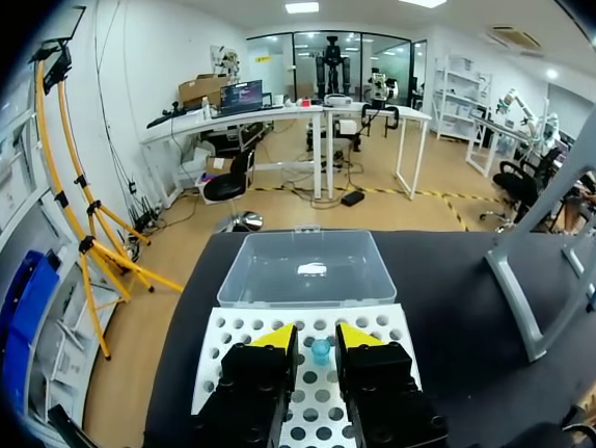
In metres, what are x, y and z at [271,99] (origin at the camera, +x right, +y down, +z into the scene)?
(-0.518, -2.286, 3.562)

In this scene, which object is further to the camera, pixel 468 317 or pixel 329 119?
pixel 329 119

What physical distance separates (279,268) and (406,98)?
5.94 meters

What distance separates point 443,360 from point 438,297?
0.237 ft

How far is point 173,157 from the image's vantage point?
2.12 meters

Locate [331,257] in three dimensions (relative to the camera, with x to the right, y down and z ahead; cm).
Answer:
(3.7, 3.6, 23.6)

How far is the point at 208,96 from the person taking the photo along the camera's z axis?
229.4 centimetres

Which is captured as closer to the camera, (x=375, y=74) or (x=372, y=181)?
(x=375, y=74)

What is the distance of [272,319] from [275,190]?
1.92 m

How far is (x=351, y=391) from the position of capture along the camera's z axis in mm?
59

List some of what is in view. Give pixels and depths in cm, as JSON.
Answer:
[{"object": "white tip tray", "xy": [216, 367], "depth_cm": 10.4}]

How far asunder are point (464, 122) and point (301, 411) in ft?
16.34

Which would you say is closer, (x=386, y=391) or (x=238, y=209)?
(x=386, y=391)

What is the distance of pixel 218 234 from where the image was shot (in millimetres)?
316

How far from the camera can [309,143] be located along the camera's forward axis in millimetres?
2766

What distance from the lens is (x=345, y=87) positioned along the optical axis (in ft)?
8.22

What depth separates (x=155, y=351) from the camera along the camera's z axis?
865mm

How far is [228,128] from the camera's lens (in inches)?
101.43
